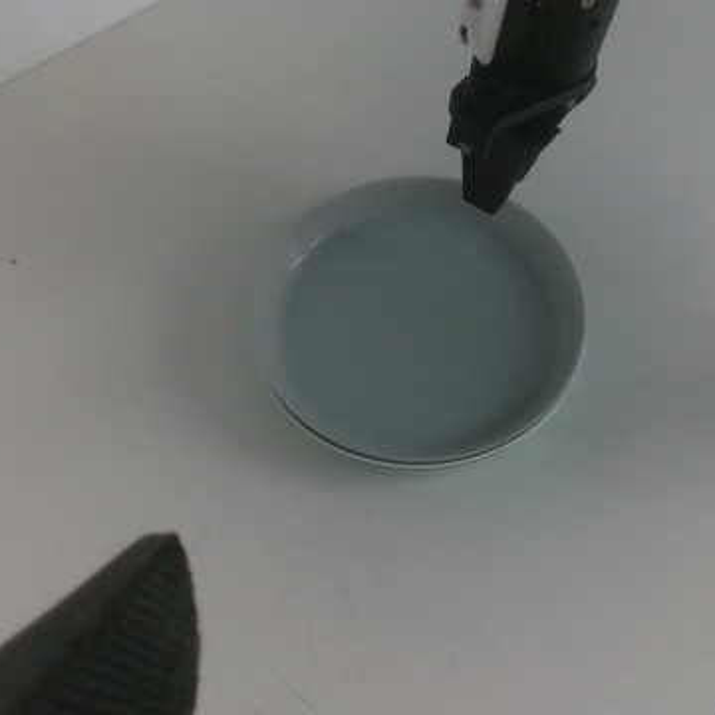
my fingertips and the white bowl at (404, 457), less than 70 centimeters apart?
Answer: yes
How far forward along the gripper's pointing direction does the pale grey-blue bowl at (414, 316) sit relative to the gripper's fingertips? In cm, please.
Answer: About 40.9 centimeters along the axis.
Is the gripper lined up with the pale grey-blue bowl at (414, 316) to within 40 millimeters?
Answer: no
